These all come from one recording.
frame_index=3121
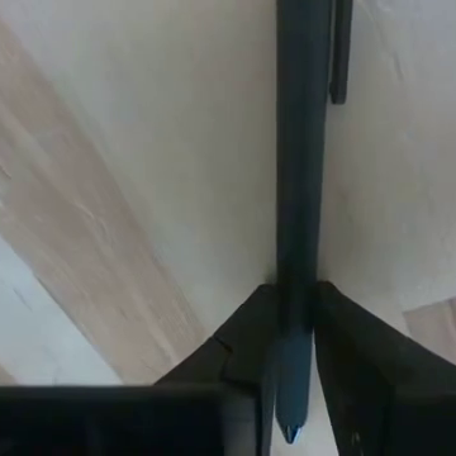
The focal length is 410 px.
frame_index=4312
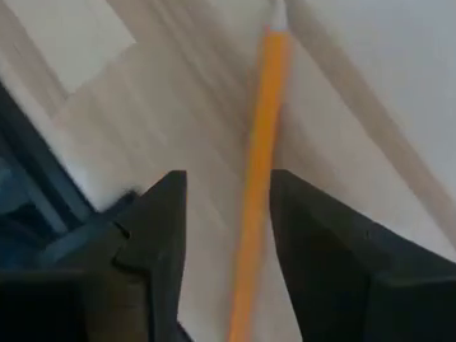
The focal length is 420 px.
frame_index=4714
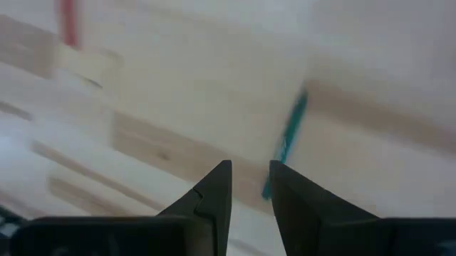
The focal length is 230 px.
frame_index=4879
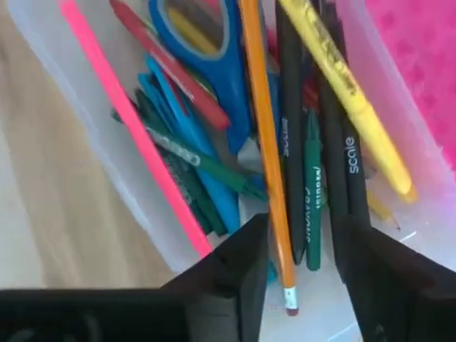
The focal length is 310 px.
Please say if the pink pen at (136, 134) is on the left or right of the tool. I'm going with left.
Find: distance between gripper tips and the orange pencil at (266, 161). About 46 millimetres straight-line.
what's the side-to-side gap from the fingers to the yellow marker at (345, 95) Best guess: 21 millimetres to the right.
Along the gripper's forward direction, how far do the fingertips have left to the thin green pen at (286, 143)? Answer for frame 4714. 68 millimetres forward.
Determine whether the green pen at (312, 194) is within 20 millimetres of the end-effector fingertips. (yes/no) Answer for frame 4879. no
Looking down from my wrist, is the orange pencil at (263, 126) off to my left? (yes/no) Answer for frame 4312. no
